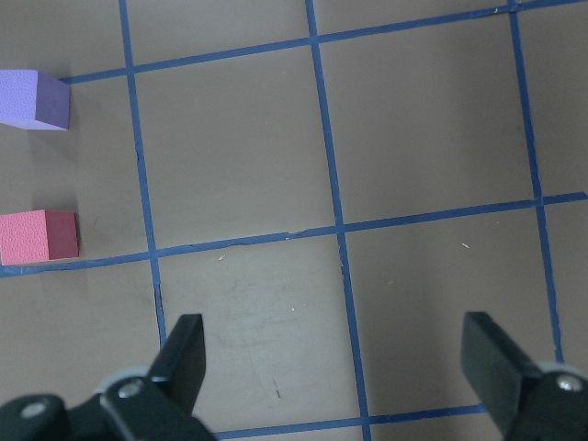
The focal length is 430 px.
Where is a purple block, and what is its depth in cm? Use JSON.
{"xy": [33, 98], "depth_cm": 49.7}
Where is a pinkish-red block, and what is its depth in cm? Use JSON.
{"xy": [41, 234], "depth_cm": 49.8}
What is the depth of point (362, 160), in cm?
52.9
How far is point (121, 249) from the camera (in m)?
0.549
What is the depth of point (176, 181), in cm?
54.6
